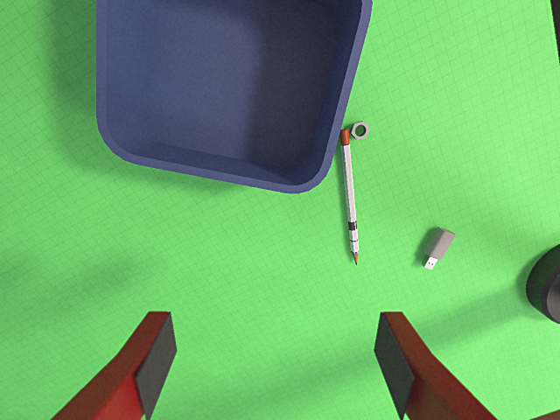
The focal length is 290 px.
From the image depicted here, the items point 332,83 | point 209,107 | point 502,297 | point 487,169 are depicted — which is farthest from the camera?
point 502,297

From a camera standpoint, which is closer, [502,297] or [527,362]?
[502,297]

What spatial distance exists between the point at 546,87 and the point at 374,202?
0.514 ft

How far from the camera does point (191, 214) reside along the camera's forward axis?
0.816ft

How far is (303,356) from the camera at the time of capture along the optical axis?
307mm

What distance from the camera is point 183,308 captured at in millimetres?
281

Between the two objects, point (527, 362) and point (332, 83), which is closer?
point (332, 83)

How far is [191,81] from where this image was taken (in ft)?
0.692

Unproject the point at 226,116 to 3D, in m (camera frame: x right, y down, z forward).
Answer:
(-0.041, -0.072, 0.220)

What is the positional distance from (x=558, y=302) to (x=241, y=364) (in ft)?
1.036

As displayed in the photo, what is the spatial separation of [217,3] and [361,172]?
0.535 ft

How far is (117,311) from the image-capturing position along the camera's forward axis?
0.916ft

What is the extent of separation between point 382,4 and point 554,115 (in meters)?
0.166

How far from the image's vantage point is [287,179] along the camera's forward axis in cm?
19.6

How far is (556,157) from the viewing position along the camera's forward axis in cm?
24.3

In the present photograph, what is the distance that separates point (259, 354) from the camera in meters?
0.304

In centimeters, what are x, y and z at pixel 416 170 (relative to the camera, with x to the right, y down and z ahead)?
(11.6, -3.4, 24.2)

